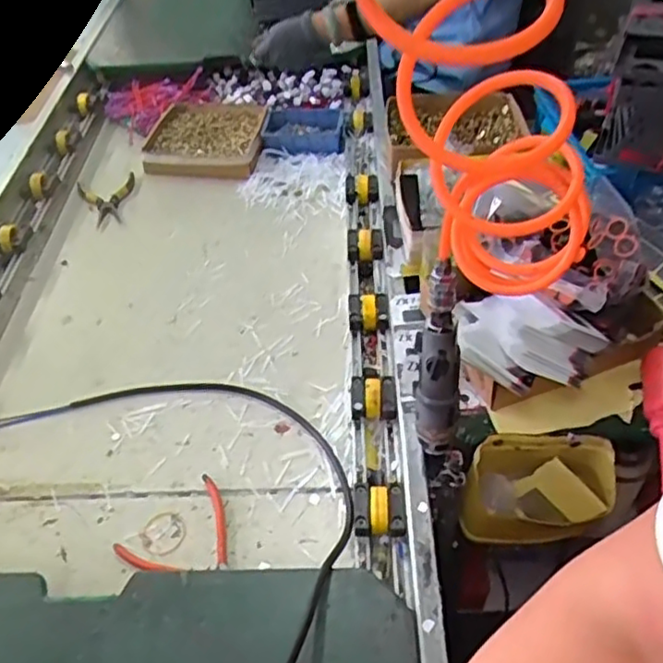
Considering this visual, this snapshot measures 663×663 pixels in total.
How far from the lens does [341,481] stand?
0.730 meters

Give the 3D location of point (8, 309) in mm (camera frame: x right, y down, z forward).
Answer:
(-480, -32, 969)

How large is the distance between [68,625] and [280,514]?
0.235 metres

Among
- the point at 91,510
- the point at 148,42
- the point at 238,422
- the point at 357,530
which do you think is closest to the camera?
the point at 357,530

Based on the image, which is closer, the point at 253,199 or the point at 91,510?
the point at 91,510

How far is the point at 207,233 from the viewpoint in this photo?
1095mm

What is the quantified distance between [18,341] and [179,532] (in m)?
0.413

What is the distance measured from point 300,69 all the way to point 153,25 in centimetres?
49.4

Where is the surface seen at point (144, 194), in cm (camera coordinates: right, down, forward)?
(-33.0, -24.2, 114.9)

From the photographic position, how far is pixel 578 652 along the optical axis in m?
0.302

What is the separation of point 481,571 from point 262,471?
62.6cm

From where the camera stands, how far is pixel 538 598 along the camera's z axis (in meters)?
0.330

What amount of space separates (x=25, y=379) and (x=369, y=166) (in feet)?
2.040

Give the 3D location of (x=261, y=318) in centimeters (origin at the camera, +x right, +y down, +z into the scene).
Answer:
(-10.1, -1.9, 94.4)

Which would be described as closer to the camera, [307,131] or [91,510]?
[91,510]

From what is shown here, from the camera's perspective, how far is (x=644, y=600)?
0.937 ft

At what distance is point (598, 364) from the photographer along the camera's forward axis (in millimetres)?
667

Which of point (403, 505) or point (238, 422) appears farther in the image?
point (238, 422)

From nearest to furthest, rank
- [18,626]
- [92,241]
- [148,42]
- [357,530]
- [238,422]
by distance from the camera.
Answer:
[18,626] < [357,530] < [238,422] < [92,241] < [148,42]

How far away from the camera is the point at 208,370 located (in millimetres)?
871

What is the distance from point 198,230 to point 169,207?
0.269 feet

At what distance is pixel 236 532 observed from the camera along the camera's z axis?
2.310ft

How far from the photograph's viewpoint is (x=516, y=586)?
3.925ft
